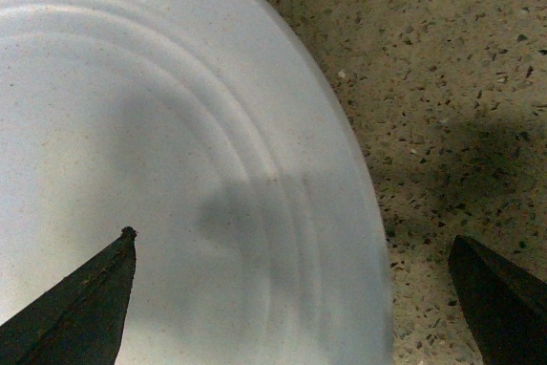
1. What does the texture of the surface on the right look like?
It is rough and speckled, with small dark and light bits like stone or concrete.
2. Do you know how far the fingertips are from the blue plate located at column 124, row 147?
The fingertips are 59 mm from the blue plate located at column 124, row 147.
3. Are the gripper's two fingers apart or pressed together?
The two fingers are apart, with a wide gap between them.
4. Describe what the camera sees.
A pale, round, plate-like object fills the left side of the view, resting on a rough brownish-grey surface. Two dark gripper fingers reach in from the lower corners, and soft shadows fall across the scene.
